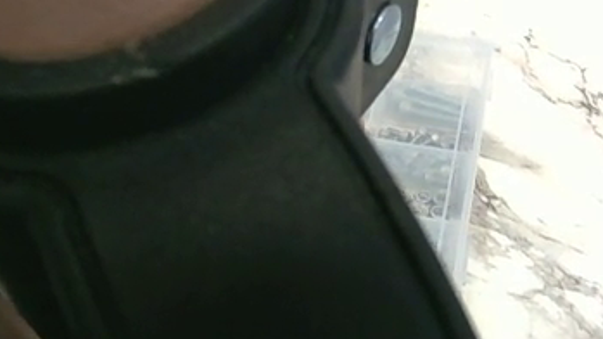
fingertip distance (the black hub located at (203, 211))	10.0 cm
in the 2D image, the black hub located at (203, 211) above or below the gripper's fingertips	above
